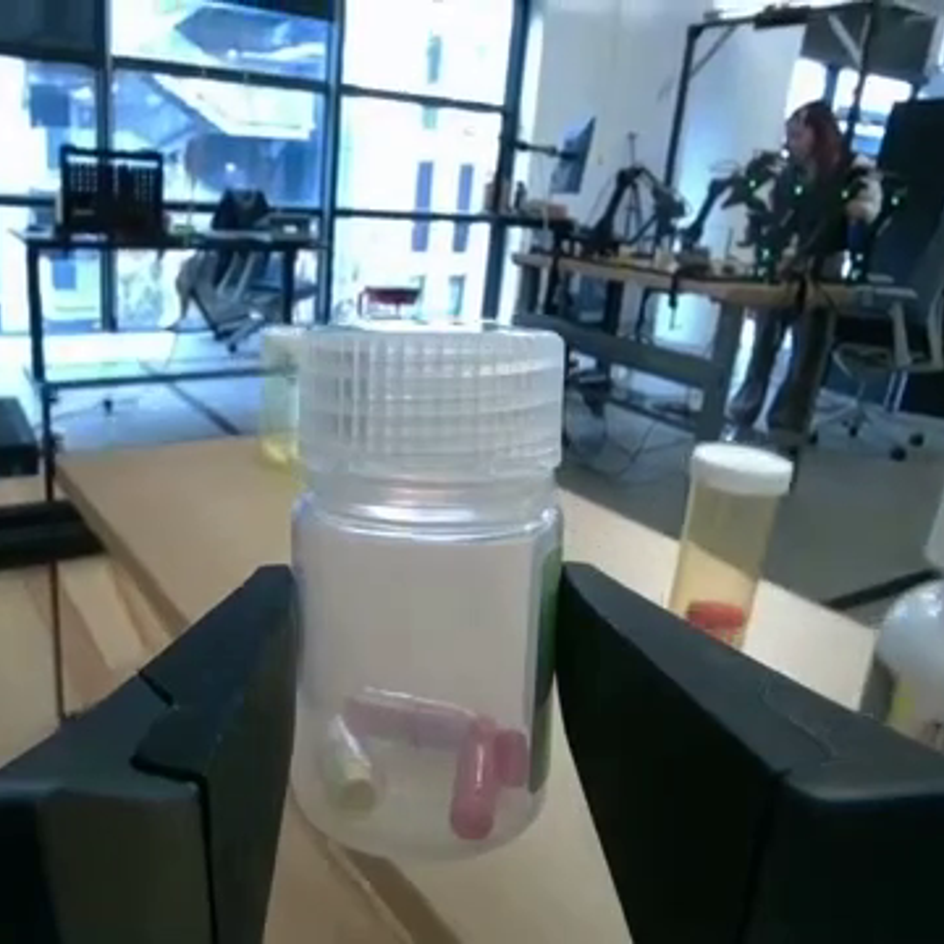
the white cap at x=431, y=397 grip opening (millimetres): 16
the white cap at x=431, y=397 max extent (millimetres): 29
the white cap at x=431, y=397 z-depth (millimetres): 91
